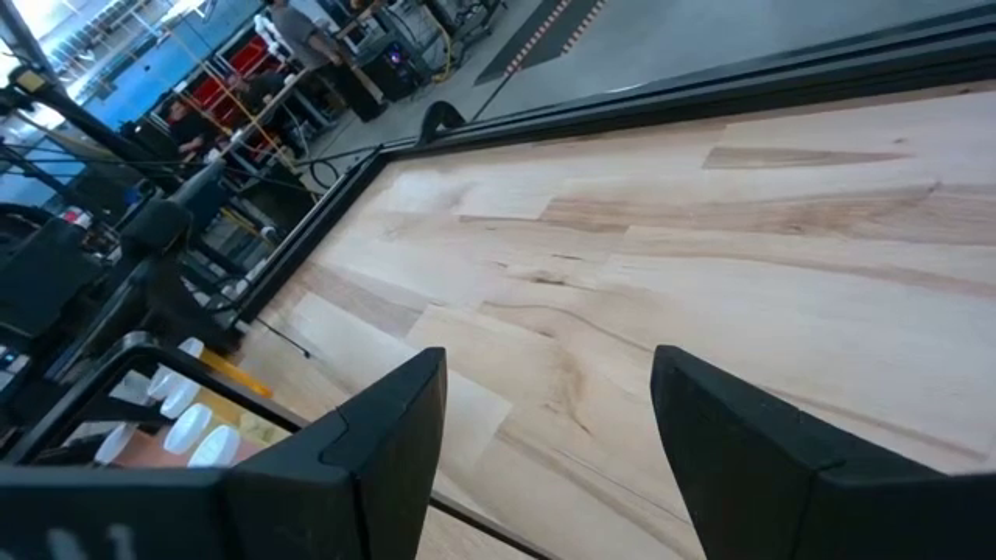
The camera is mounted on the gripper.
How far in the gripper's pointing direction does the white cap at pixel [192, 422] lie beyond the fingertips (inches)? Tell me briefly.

Around 4.7 in to go.

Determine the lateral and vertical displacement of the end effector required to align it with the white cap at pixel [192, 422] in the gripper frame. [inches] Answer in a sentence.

Move the gripper 6.7 in to the left and 4.0 in down.

